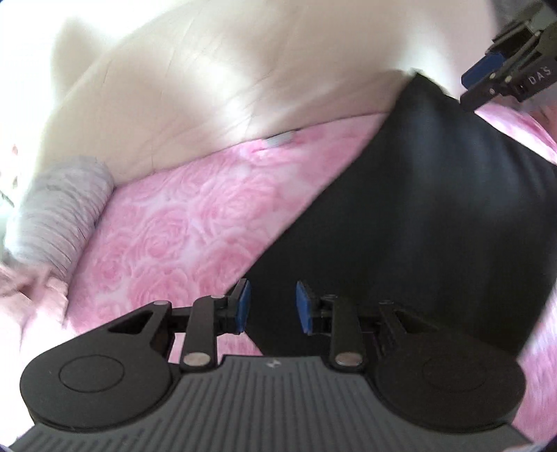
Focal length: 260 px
<question>I'd like the distance from the camera to the spot at <103, 93>. Give it in cm. Answer in JSON.</question>
<answer>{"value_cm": 35.2}</answer>
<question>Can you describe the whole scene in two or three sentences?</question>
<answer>A pink bed cover with a rose pattern is spread out under a piece of black cloth. A dark gripper with blue pads reaches in from the bottom, and part of another similar-looking gripper is at the top right, by a corner of the cloth. A grey striped cushion-like item is on the left, and a pale, blurry surface fills the background.</answer>
<question>Guess how far the pink bed cover at <181, 236> is from the lens. Give it in cm. Answer in JSON.</question>
<answer>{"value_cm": 34.8}</answer>
<question>Estimate, in the real 3D scene, the distance from the pink bed cover at <181, 236> to the black garment at <434, 216>. Give it in cm. Answer in JSON.</question>
<answer>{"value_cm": 31.2}</answer>
<question>From where the camera sits, does the spot at <118, 292> lie nearer than the black garment at <434, 216>? Answer in JSON.</question>
<answer>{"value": false}</answer>
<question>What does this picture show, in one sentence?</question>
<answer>A black piece of fabric lies on a pink floral bed cover, with a dark gripper with blue-tipped fingers in the foreground.</answer>
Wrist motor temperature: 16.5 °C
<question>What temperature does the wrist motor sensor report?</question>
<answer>The wrist motor sensor reports 16.5 °C.</answer>
